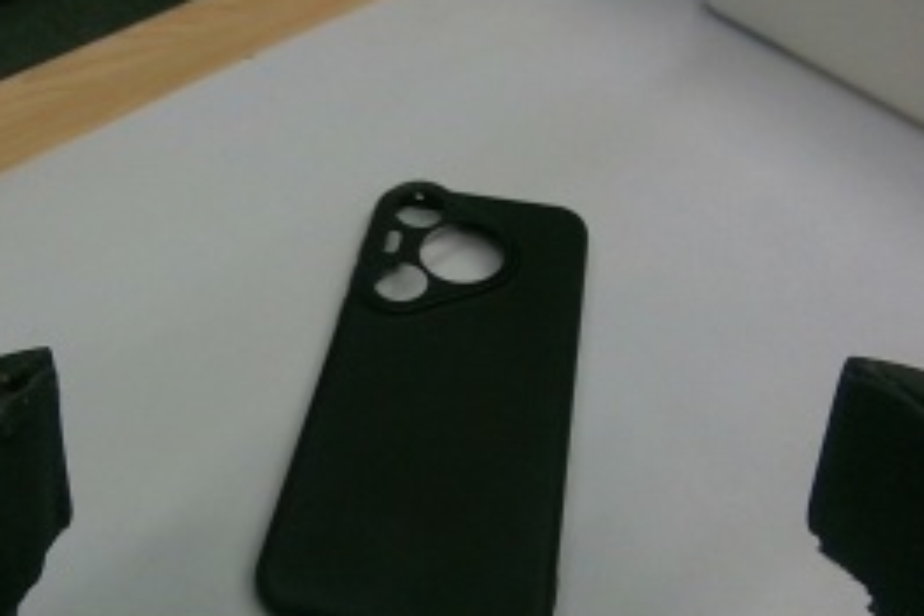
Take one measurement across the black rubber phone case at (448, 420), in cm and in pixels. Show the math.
Actual size ≈ 7.5 cm
Edge pixels: (315, 389), (564, 448)
Apparent size = √((564 - 315)² + (448 - 389)²) = 256 px
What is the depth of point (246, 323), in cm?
26.0
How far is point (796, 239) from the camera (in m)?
0.275
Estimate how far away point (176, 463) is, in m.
0.229
